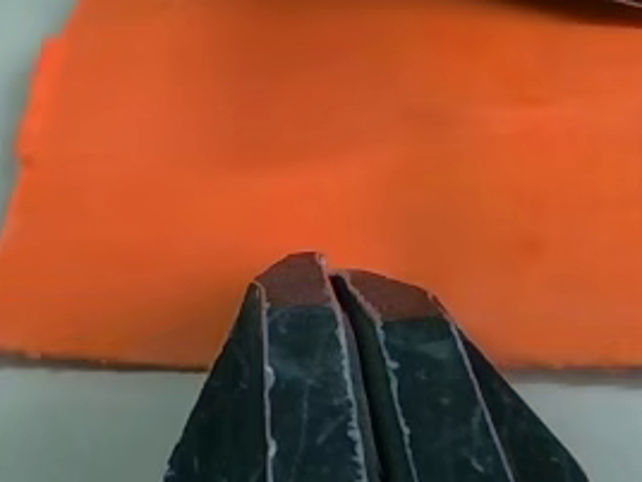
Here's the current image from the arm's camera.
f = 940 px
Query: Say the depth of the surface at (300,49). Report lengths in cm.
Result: 12.4 centimetres.
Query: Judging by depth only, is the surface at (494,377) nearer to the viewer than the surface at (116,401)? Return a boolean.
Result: True
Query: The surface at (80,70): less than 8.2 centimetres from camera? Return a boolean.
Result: False
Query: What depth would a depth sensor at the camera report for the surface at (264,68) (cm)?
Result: 12.3 centimetres.
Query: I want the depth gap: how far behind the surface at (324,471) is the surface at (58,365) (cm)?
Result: 4.1 centimetres.
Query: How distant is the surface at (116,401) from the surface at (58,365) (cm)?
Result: 0.9 centimetres.
